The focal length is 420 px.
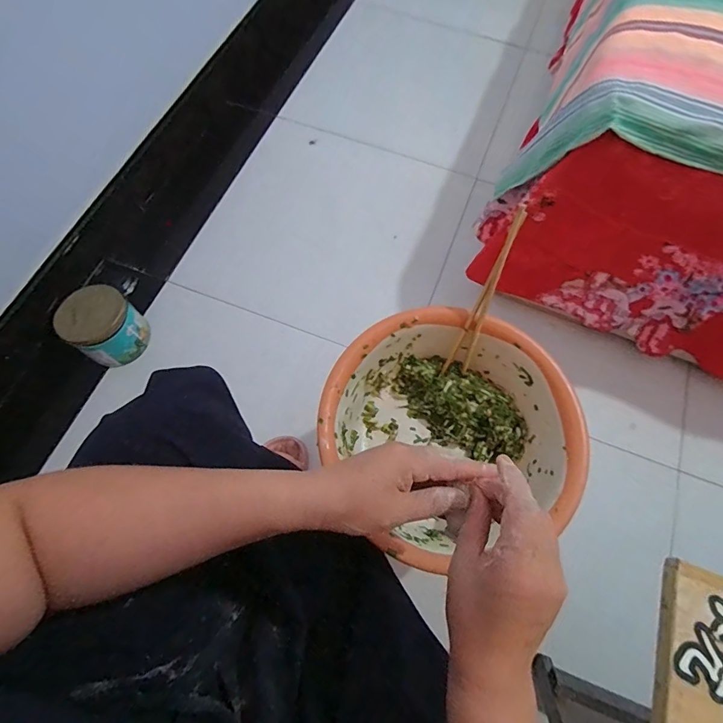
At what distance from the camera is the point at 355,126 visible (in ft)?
3.89

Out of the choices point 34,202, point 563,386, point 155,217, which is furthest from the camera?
point 155,217

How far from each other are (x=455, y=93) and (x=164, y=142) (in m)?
0.85

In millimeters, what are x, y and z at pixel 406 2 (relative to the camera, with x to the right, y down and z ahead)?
(187, -1496, 1763)

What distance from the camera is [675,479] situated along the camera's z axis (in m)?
0.85

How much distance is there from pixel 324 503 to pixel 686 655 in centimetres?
26.7

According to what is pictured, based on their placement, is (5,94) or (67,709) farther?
(5,94)

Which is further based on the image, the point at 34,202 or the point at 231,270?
the point at 231,270

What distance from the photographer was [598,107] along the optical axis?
0.59 m

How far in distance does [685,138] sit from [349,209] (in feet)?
2.31

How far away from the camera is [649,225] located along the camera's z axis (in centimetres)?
68.2

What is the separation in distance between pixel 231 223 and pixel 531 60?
3.492ft

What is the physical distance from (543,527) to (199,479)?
237mm

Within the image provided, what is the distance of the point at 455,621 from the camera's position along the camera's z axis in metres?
0.28

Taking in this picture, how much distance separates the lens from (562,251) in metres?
0.79

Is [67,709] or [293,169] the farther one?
[293,169]

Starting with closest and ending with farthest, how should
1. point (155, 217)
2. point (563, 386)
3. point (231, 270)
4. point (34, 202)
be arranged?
point (563, 386) → point (34, 202) → point (231, 270) → point (155, 217)

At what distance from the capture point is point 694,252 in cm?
68.6

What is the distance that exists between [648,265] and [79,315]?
1.05 m

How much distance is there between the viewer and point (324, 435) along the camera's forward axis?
455 mm

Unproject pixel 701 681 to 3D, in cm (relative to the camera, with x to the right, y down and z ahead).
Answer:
(22.8, 21.4, 28.3)

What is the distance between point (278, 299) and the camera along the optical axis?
3.291 ft

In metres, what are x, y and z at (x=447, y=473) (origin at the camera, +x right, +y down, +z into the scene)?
(0.063, 0.082, 0.312)
